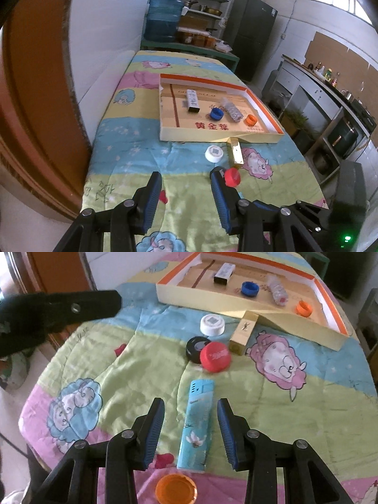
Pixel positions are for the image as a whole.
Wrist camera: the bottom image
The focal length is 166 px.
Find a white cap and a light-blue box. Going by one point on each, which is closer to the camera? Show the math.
White cap: at (212, 325), depth ≈ 18.9 cm
Light-blue box: at (196, 425), depth ≈ 12.2 cm
Depths: 12.2 < 18.9
Closer to the camera: light-blue box
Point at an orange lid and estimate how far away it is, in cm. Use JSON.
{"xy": [175, 491], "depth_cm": 9.4}
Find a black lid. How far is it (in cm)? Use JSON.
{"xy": [196, 347], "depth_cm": 17.0}
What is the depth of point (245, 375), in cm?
16.1
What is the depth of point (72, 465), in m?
0.049
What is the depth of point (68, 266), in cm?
17.0
